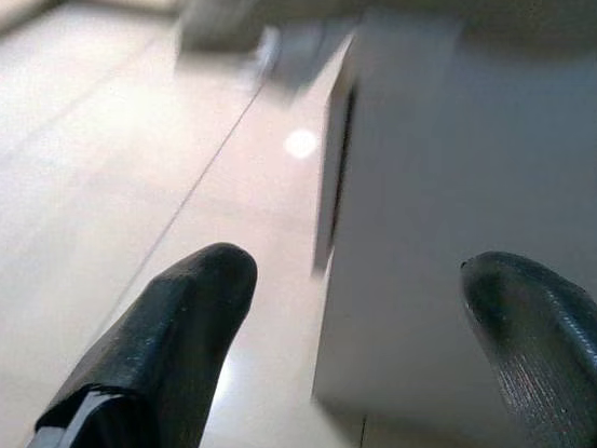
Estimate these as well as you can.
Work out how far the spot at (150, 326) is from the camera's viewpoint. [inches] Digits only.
2.7

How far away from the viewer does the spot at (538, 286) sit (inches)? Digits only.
3.0

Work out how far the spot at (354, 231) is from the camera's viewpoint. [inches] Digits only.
19.3

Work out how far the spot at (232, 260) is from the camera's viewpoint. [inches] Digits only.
3.9

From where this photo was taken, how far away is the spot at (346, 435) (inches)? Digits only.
32.8

